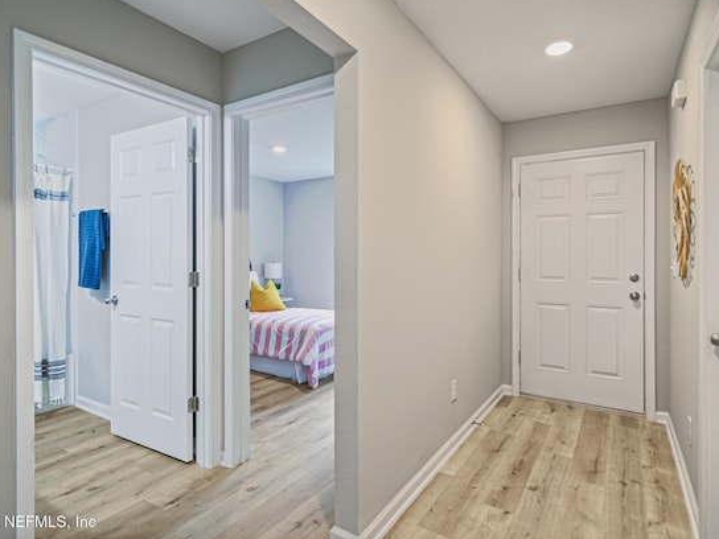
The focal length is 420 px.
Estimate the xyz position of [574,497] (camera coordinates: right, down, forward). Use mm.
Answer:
(1072, 1134, 2056)

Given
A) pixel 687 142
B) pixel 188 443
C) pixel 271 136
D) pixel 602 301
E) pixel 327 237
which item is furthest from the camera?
pixel 327 237

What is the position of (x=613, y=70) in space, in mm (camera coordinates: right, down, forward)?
(1599, -1249, 2551)

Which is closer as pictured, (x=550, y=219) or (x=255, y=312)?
(x=550, y=219)

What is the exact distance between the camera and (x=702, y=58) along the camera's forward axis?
5.30 feet

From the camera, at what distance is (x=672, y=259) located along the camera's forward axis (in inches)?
108

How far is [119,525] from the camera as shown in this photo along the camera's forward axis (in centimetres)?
192

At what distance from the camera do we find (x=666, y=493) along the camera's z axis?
6.78 ft

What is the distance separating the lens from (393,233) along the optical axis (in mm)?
1900

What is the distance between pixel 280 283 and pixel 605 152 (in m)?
4.98

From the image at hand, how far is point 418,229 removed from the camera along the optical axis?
2.14m

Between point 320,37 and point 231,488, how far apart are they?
2.17 metres

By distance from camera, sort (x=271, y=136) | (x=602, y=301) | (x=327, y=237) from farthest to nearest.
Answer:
(x=327, y=237)
(x=271, y=136)
(x=602, y=301)

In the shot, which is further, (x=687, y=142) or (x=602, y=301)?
(x=602, y=301)

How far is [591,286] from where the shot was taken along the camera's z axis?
328 centimetres

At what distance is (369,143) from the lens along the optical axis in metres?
1.71

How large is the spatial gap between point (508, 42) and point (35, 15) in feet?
7.14

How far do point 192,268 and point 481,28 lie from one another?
80.3 inches

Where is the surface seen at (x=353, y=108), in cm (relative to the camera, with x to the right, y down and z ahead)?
(-2, -63, 164)

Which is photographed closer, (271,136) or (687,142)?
(687,142)

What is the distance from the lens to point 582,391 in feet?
11.0

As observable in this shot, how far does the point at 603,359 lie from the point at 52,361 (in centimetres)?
442

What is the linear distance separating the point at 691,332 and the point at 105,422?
3.77 meters
